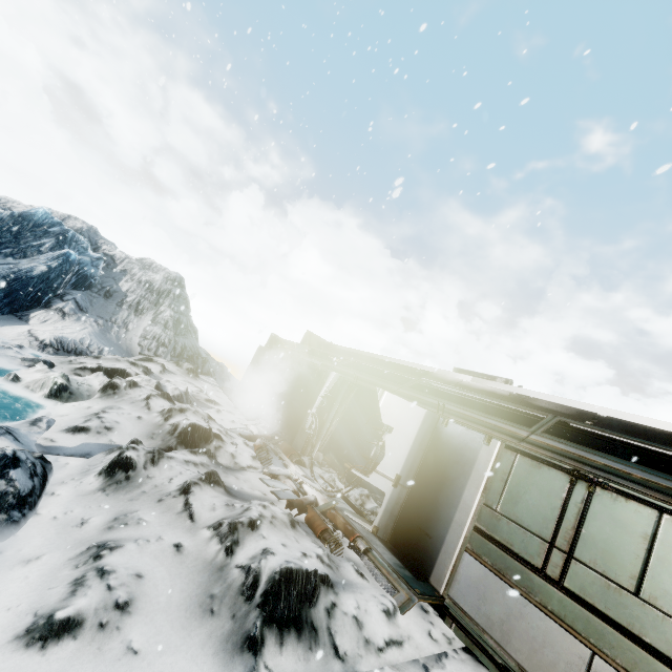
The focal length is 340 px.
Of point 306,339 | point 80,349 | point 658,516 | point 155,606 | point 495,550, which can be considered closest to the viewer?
point 155,606

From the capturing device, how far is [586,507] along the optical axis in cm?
447

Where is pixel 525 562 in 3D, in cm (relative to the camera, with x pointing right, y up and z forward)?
(266, -317, 471)

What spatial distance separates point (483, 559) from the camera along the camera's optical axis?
16.8ft

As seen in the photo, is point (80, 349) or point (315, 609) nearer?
point (315, 609)

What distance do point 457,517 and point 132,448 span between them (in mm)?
5813

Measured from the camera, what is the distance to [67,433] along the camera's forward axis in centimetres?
686

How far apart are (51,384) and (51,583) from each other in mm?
6628

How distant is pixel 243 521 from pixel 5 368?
946cm

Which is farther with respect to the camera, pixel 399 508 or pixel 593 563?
pixel 399 508

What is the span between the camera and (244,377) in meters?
17.6

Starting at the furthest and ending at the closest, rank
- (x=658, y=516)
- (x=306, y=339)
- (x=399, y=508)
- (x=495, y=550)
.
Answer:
(x=306, y=339), (x=399, y=508), (x=495, y=550), (x=658, y=516)

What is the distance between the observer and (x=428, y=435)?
22.9ft

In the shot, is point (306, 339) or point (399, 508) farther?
point (306, 339)

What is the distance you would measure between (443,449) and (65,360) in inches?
489

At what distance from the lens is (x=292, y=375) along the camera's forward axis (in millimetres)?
13273

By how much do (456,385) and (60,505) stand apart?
30.2 feet

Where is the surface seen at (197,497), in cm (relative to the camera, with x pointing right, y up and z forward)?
(-216, -252, 526)

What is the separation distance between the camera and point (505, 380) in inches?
494

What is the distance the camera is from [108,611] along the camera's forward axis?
3.35 meters

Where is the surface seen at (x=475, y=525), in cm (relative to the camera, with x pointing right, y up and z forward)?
(225, -307, 545)

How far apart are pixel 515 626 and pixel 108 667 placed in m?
4.74

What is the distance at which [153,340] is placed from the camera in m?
17.5
